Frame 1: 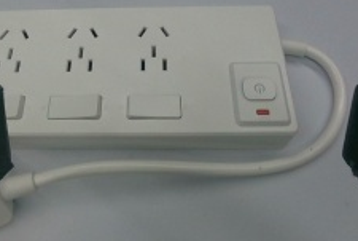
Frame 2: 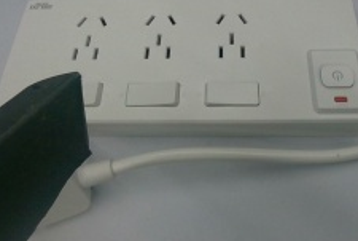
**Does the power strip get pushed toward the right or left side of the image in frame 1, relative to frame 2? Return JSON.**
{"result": "left"}

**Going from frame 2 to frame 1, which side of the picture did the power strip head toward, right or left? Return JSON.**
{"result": "left"}

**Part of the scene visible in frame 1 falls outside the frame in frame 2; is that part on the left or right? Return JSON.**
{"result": "right"}

